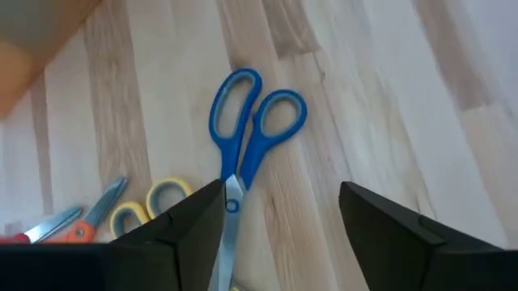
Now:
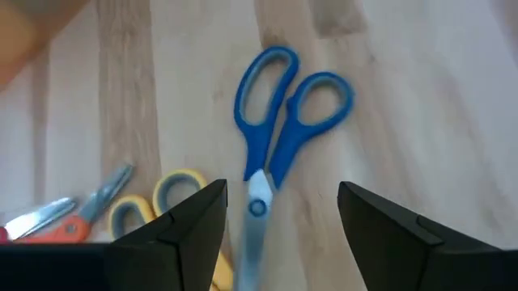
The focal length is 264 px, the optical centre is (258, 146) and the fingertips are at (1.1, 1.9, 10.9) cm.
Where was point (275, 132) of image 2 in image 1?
[244, 143]
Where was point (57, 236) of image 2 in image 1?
[69, 238]
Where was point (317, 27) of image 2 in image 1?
[276, 49]
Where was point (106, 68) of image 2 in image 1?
[97, 94]
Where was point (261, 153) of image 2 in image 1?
[233, 161]
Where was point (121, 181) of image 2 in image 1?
[118, 190]
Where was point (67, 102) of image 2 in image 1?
[65, 126]
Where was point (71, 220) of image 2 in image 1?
[79, 225]
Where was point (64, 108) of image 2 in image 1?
[63, 131]
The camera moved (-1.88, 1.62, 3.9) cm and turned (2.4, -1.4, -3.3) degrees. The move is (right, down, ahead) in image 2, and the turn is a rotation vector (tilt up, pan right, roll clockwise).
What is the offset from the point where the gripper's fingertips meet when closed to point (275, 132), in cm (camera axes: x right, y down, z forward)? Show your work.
In image 1: (244, 143)
Lens distortion: small
Corrected for the turn = (244, 143) rotated by (-2.4, 1.4, 3.3) degrees = (250, 153)
Shift in x = 250 - 275 = -25 px
Pixels from centre = 250 - 258 = -8 px
Depth = (focal length * move right - pixels from centre * move ahead) / shift = (264 * (-1.88) - (-8) * 3.9) / (-25) = (-496.32 - (-31.2)) / (-25) = -465.12 / (-25) = 18.6 cm
Right of the camera = (x - centre x) * depth / focal length = (275 - 258) * 18.6 / 264 = 1.2 cm
Down from the camera = (y - centre y) * depth / focal length = (132 - 146) * 18.6 / 264 = -1.0 cm
Offset = (right, down, depth) - fingertips = (1.2, -1.0, 18.6) - (1.1, 1.9, 10.9) = (0.1, -2.9, 7.7) cm
Would closing now pinch that exact spot? no
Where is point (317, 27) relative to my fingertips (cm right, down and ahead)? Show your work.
In image 1: (276, 49)
Lens distortion: small
Corrected for the turn = (276, 49) rotated by (-2.4, 1.4, 3.3) degrees = (287, 63)
Shift in y = 63 - 27 = 36 px
Pixels from centre = 63 - 146 = -83 px
Depth = (focal length * move down - pixels from centre * move ahead) / shift = (264 * 1.62 - (-83) * 3.9) / 36 = (427.68 - (-323.7)) / 36 = 751.38 / 36 = 20.9 cm
Right of the camera = (x - centre x) * depth / focal length = (317 - 258) * 20.9 / 264 = 4.7 cm
Down from the camera = (y - centre y) * depth / focal length = (27 - 146) * 20.9 / 264 = -9.4 cm
Offset = (right, down, depth) - fingertips = (4.7, -9.4, 20.9) - (1.1, 1.9, 10.9) = (3.6, -11.3, 10.0) cm
Would closing now pinch that exact spot? no
